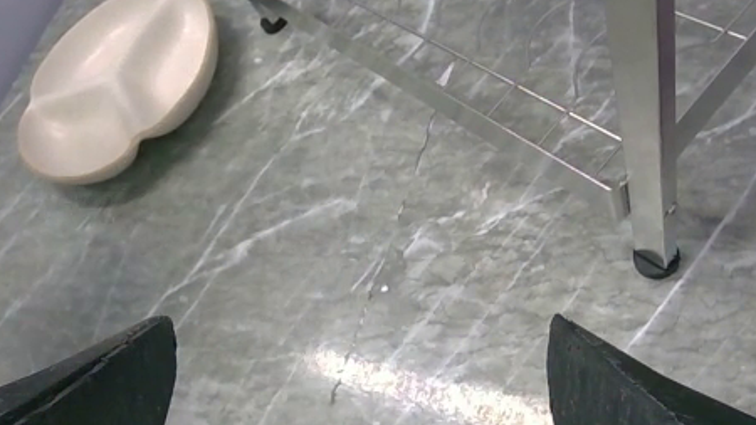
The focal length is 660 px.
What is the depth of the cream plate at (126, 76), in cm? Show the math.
Physical span ≈ 21.1 cm
Opposite edges: (24, 156), (209, 8)
Span in pixels = sqrt((209 - 24)^2 + (156 - 8)^2) = 237 px
Depth = focal length * physical span / span in pixels = 660 * 21.1 / 237 = 58.8 cm
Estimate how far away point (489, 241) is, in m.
0.401
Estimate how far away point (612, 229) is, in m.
0.374
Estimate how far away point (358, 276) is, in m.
0.427
